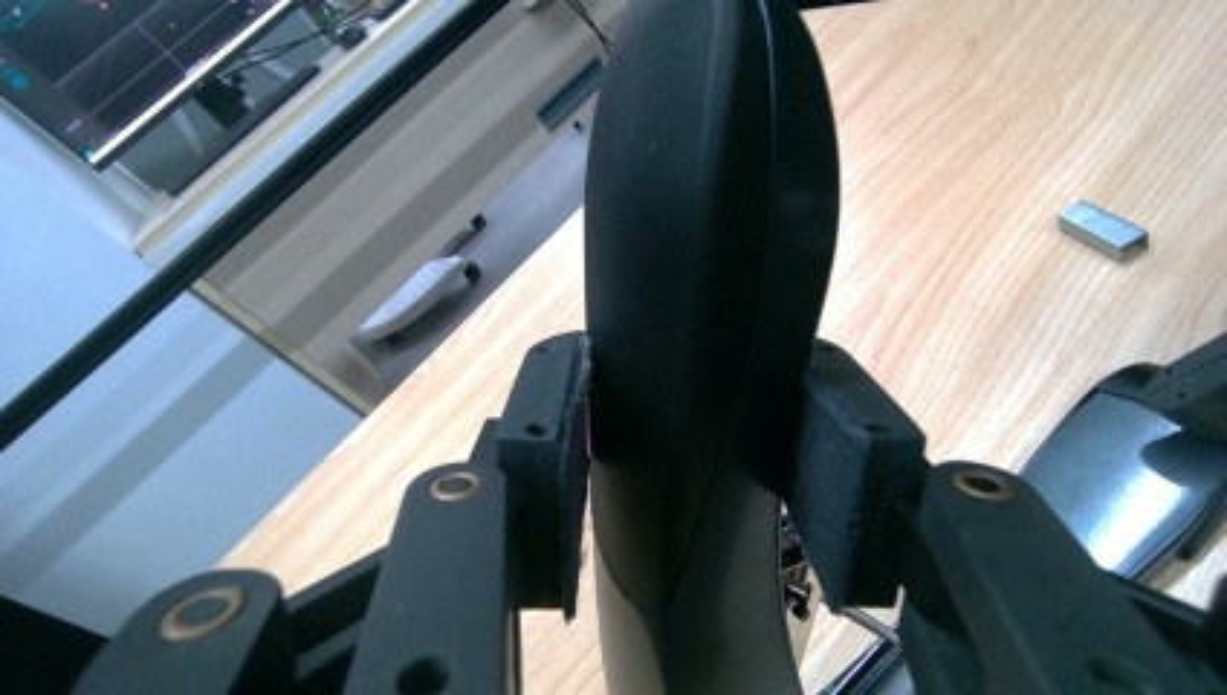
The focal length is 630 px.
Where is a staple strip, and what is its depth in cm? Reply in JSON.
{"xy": [1104, 230], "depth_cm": 27.3}
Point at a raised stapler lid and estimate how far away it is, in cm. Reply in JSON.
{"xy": [710, 218], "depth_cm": 7.5}
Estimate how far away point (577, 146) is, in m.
2.226
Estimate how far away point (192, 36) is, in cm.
143.8
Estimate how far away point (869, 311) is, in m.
0.327
